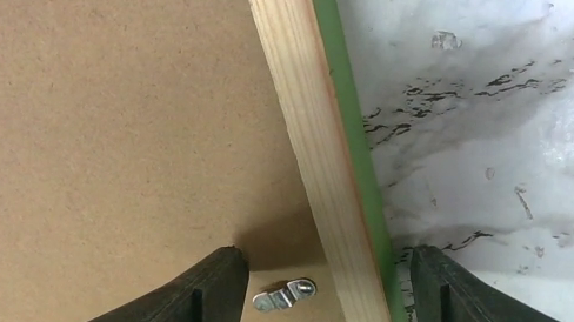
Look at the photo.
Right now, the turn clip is 1 inch from the gripper tips.
